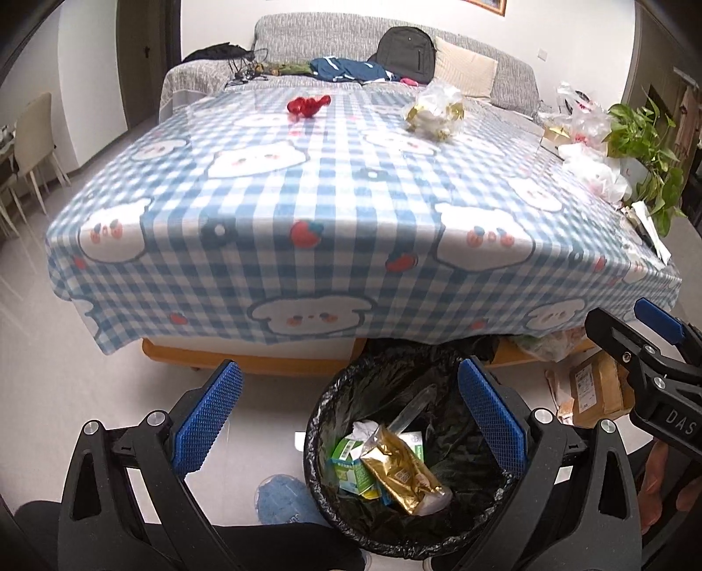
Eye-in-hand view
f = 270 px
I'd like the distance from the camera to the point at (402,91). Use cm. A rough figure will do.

93 centimetres

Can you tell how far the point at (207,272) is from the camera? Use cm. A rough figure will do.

21 centimetres

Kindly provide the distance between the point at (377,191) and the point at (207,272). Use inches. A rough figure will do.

6 inches

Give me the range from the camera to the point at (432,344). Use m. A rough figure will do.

0.33 metres

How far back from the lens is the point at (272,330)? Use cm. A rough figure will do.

29 centimetres

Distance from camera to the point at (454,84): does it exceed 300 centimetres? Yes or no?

No

